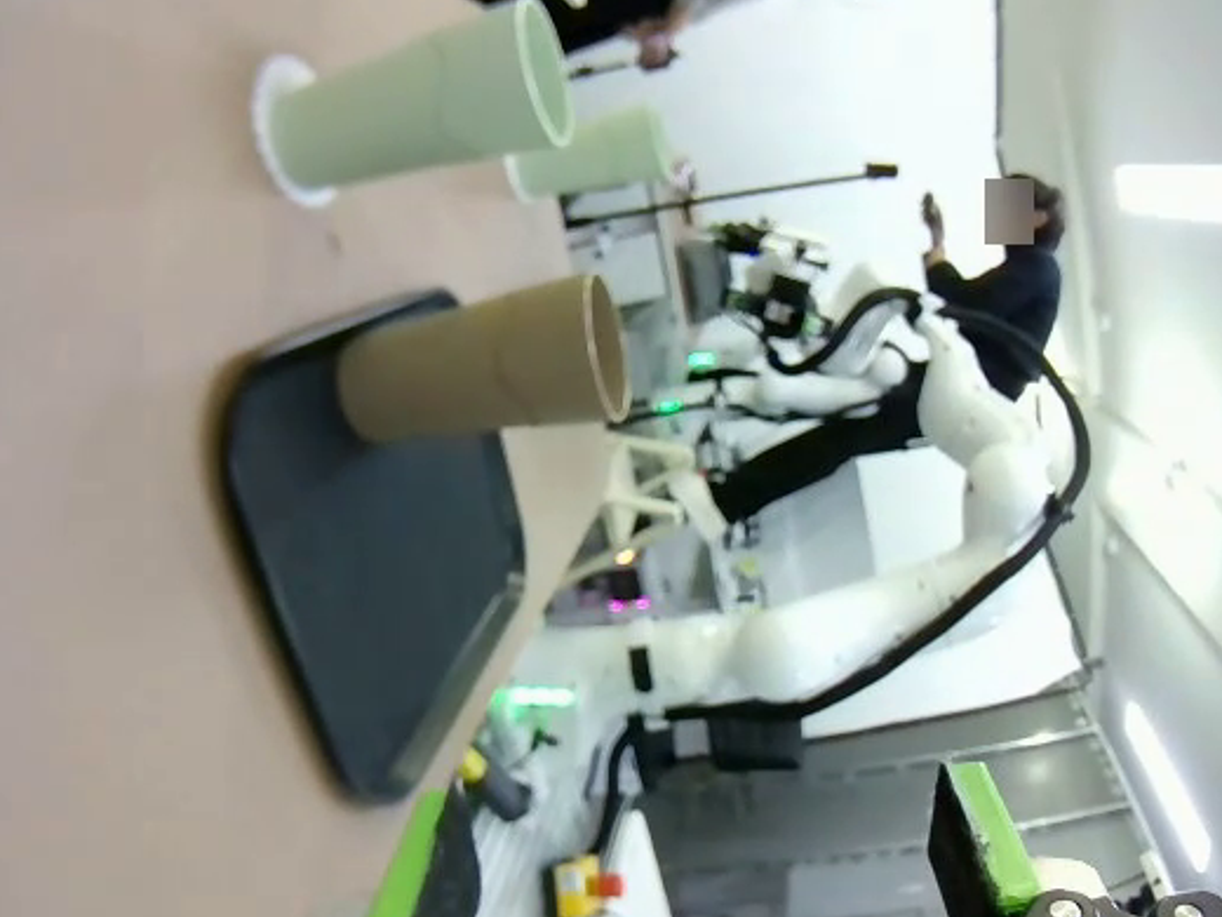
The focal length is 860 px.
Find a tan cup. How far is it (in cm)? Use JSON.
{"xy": [480, 358], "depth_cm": 45.5}
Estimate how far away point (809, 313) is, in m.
1.102
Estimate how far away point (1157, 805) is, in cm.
295.4
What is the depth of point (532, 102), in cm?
39.8
